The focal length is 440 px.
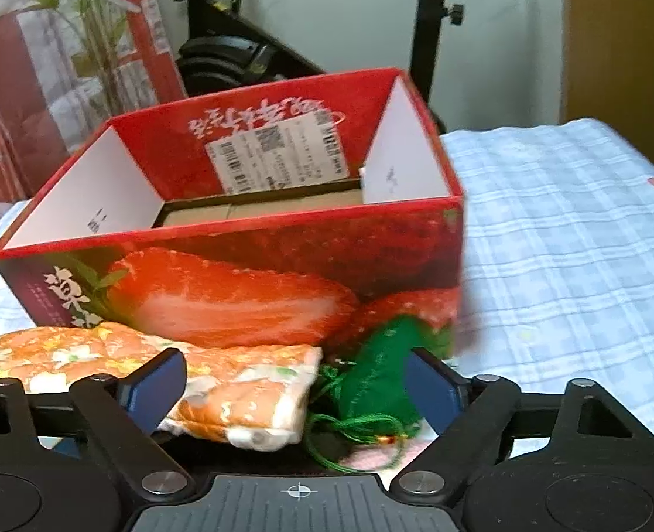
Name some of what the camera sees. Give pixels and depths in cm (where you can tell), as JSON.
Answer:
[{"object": "green pouch", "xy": [382, 378], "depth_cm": 22.3}, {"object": "exercise bike", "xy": [256, 36], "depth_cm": 98.5}, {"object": "orange cloth", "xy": [244, 381]}, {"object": "checked tablecloth", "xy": [608, 252], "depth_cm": 32.6}, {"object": "red box", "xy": [256, 276], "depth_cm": 23.5}]

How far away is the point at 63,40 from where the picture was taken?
2.129ft

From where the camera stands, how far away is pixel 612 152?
44.5 centimetres

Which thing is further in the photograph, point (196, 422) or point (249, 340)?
point (249, 340)

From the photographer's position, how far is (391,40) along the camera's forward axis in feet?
3.767

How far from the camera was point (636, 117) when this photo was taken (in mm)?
558

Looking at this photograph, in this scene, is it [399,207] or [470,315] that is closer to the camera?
[399,207]

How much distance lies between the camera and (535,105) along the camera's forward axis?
3.420 feet

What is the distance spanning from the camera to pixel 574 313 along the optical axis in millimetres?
289

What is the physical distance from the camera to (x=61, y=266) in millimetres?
236

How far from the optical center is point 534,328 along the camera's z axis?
0.940 ft

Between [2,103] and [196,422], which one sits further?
[2,103]

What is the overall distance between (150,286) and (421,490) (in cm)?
22.3

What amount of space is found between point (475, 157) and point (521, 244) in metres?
0.160

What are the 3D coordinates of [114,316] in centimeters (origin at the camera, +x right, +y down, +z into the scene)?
(-14.0, 3.4, 26.4)

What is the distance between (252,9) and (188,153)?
1018mm

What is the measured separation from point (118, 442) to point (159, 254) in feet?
0.578

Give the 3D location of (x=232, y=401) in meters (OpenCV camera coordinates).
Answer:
(-0.036, 0.053, 0.161)
